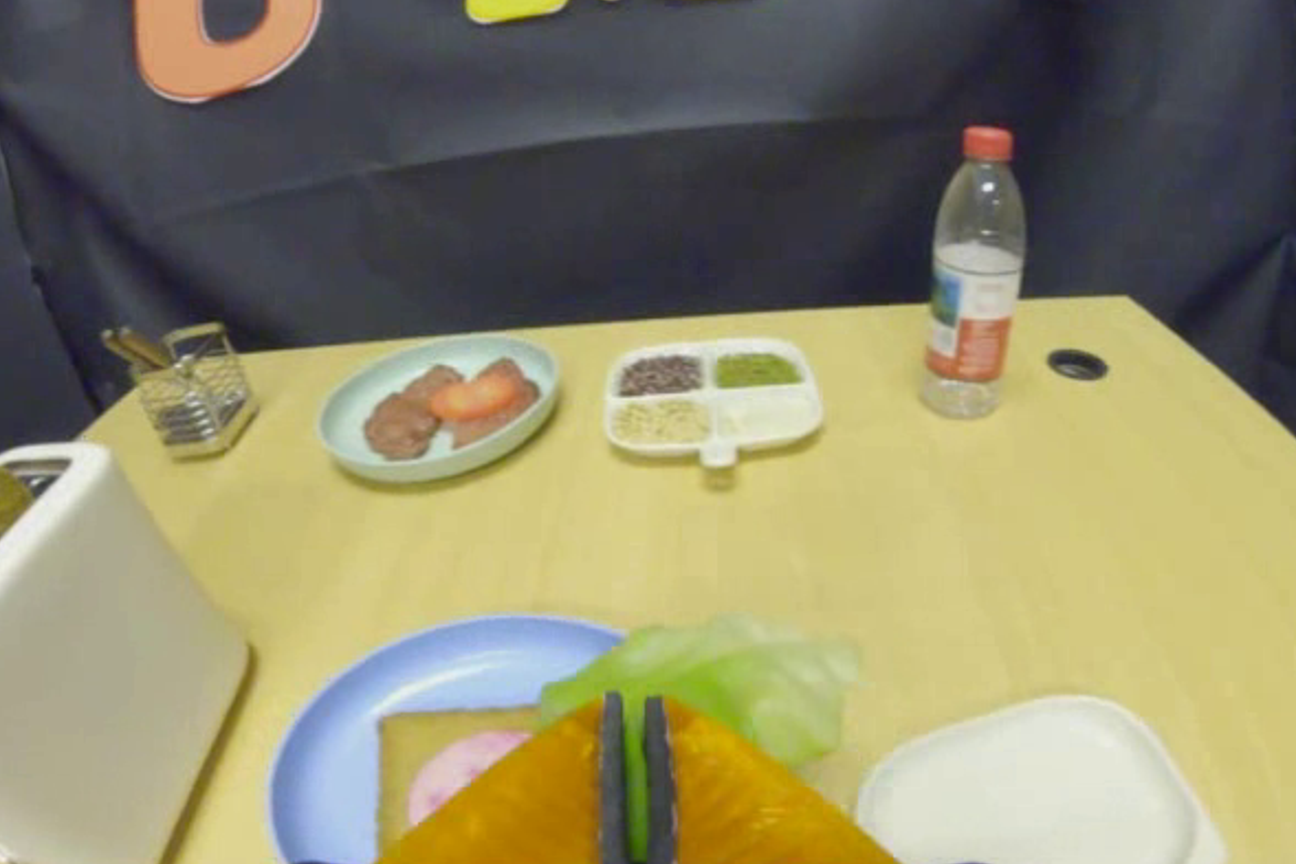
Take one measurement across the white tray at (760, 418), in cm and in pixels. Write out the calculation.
Actual span ~ 16.2 cm
Edge pixels: (603, 403), (821, 403)
Span in the image = 821 - 603 = 218 px
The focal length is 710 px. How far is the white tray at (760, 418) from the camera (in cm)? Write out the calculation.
Distance from the camera = focal length * actual span / span in the image = 710 * 16.2 / 218 = 52.8 cm
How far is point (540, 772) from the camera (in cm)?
10.3
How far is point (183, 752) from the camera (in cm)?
23.6
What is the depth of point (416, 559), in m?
0.41
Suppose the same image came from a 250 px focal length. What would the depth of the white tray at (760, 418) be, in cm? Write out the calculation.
Distance from the camera = focal length * actual span / span in the image = 250 * 16.2 / 218 = 18.6 cm
